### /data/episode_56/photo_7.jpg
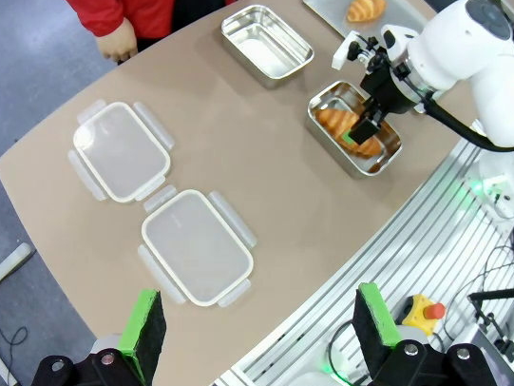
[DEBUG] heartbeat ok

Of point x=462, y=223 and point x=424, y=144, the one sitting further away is point x=462, y=223.
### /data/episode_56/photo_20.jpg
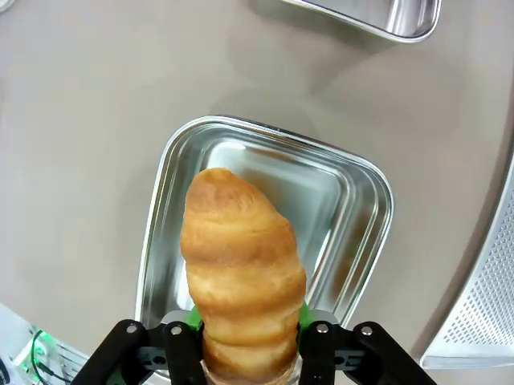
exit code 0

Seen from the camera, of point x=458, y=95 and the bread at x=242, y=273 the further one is point x=458, y=95.
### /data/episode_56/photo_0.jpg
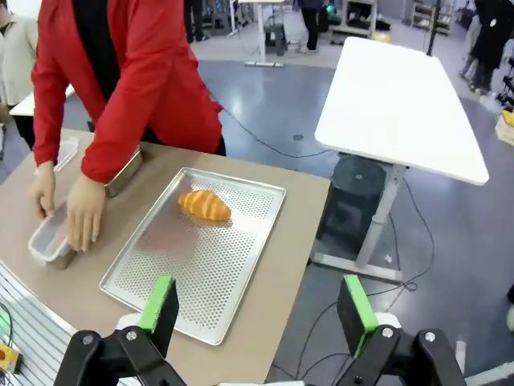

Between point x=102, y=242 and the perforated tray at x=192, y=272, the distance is 26 cm.
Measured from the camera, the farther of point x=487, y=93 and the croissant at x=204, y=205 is point x=487, y=93.
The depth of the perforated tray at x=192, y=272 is 59 cm.
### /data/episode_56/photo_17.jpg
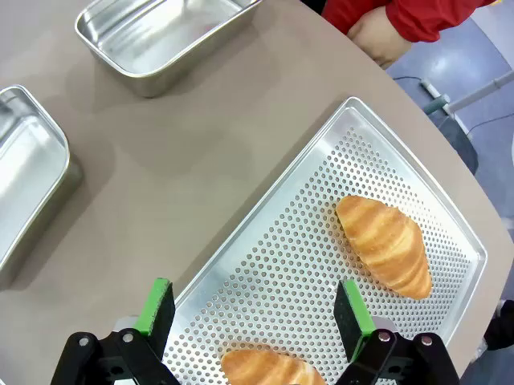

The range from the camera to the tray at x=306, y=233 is 28 cm.
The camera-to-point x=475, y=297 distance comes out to 32 cm.
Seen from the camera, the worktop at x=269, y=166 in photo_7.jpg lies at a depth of 64 cm.
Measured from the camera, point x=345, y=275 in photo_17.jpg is 28 cm away.
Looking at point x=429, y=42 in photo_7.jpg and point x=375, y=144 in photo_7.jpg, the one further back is point x=375, y=144 in photo_7.jpg.
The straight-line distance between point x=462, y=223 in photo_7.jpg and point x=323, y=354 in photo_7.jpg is 52 cm.
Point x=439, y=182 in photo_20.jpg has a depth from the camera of 19 cm.
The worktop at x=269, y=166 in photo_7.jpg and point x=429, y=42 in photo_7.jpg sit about 36 cm from each other.
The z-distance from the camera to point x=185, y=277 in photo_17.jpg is 25 cm.
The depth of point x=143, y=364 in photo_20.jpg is 9 cm.
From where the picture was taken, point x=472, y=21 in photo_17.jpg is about 192 cm away.
